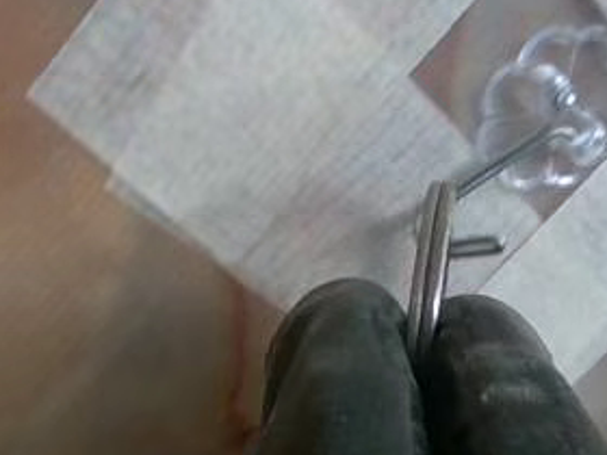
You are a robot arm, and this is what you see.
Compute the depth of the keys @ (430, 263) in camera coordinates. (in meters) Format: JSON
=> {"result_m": 0.109}
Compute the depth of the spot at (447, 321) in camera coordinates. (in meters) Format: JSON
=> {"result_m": 0.098}
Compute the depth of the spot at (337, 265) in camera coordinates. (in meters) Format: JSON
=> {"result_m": 0.122}
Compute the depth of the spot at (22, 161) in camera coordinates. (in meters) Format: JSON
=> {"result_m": 0.101}
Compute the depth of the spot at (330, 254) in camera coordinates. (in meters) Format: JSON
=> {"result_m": 0.121}
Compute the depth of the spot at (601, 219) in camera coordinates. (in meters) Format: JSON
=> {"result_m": 0.135}
